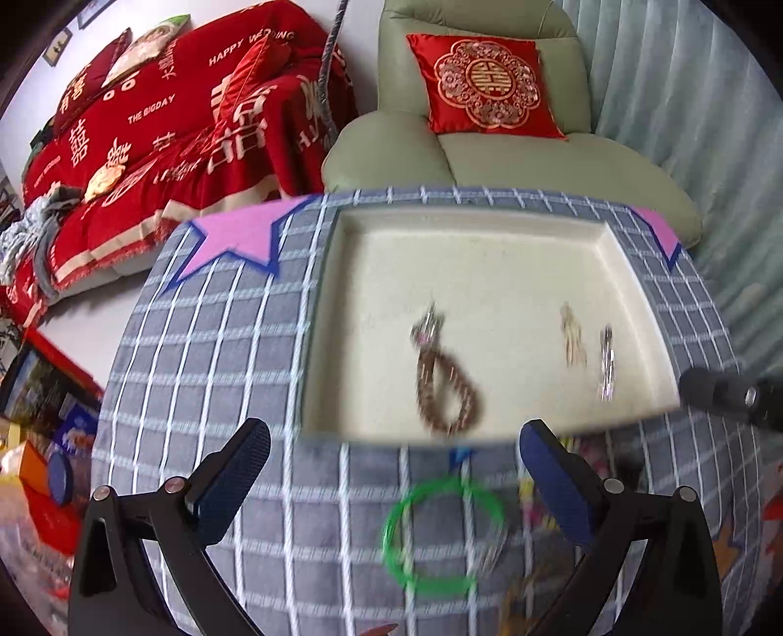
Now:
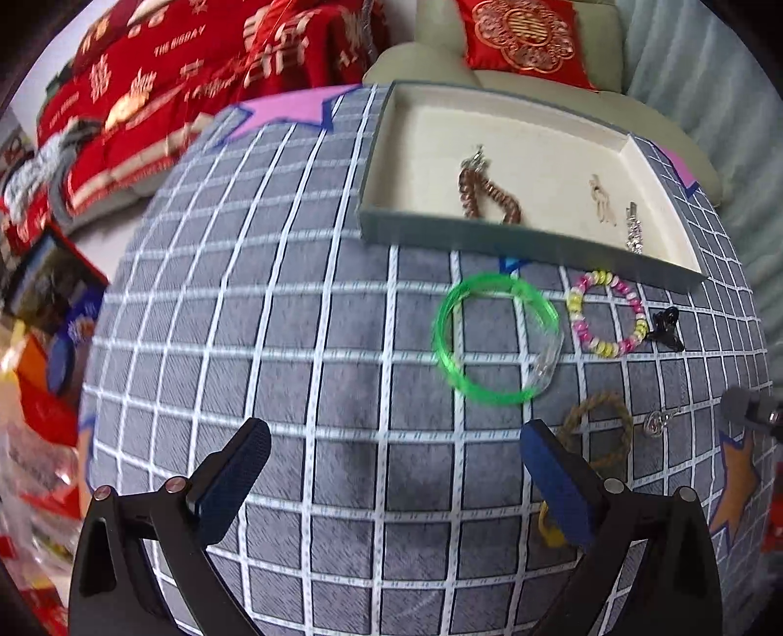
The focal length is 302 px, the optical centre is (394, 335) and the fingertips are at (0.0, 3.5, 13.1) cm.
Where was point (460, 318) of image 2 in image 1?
[409, 522]
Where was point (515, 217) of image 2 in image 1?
[470, 412]
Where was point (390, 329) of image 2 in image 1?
[345, 533]
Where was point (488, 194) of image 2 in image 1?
[441, 371]
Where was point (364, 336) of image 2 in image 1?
[324, 536]
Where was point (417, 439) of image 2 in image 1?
[376, 616]
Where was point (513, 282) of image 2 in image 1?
[463, 484]
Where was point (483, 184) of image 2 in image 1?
[436, 359]
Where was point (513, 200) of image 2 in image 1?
[468, 386]
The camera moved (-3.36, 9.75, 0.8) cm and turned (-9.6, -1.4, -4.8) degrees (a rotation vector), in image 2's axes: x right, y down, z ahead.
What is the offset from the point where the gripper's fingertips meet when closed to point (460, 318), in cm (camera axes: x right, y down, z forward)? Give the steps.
Match in image 1: (409, 522)
Lens distortion: too large to triangulate
Estimated depth ≈ 17.4 cm
Right of the camera = (x − centre x) × depth ÷ focal length = (460 − 394) × 17.4 ÷ 302 = 3.8 cm
Down from the camera = (y − centre y) × depth ÷ focal length = (318 − 335) × 17.4 ÷ 302 = -1.0 cm
Offset = (right, down, depth) − fingertips = (3.8, -1.0, 17.4) − (0.0, 3.5, 13.1) = (3.8, -4.5, 4.3) cm
Would the fingertips close on that exact spot? no
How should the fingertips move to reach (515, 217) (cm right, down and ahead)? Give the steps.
Match in image 1: (470, 412)
Lens distortion: too large to triangulate
Estimated depth ≈ 18.3 cm
Right of the camera ≈ 8.2 cm
Down from the camera ≈ -8.0 cm
Offset = (right, down, depth) − fingertips = (8.2, -8.0, 18.3) − (0.0, 3.5, 13.1) = (8.2, -11.5, 5.2) cm
Would the fingertips close on that exact spot? no
